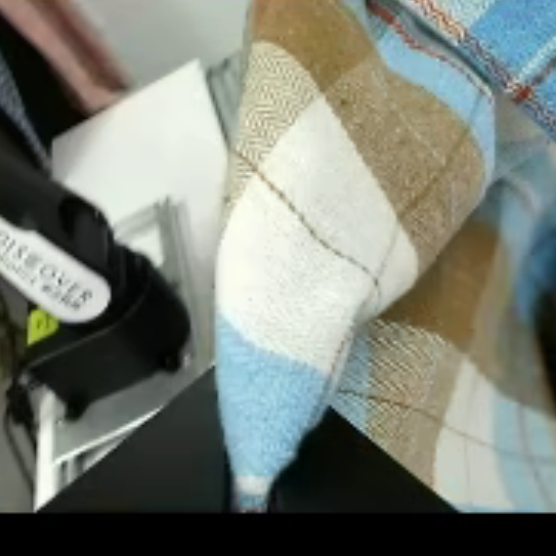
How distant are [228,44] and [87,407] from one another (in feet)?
2.301

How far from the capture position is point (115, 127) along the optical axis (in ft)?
3.629

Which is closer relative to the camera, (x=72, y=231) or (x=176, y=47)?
(x=72, y=231)

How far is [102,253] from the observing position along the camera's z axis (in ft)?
1.822

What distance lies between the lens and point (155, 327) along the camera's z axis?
24.65 inches

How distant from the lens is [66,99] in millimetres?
1237

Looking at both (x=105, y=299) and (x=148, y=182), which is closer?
(x=105, y=299)

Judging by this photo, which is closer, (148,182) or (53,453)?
(53,453)

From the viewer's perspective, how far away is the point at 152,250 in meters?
0.818

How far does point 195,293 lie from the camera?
28.88 inches

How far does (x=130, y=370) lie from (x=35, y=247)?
173mm

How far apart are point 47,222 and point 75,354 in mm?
147

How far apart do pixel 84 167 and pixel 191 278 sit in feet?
1.307

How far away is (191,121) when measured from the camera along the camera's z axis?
1.009 m

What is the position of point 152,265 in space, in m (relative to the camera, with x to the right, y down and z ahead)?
(-0.114, -0.011, 0.635)

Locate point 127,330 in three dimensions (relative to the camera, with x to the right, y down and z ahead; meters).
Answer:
(-0.131, 0.045, 0.605)

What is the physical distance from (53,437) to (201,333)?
173 mm

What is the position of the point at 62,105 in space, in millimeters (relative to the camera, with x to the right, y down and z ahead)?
(-380, -304, 1234)

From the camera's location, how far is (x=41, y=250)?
1.700 ft

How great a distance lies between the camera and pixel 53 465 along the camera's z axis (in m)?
0.642

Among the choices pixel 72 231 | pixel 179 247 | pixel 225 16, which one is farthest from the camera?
pixel 225 16

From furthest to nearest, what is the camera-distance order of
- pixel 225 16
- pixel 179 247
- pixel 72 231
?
pixel 225 16 → pixel 179 247 → pixel 72 231

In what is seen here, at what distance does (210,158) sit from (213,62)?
32.2cm
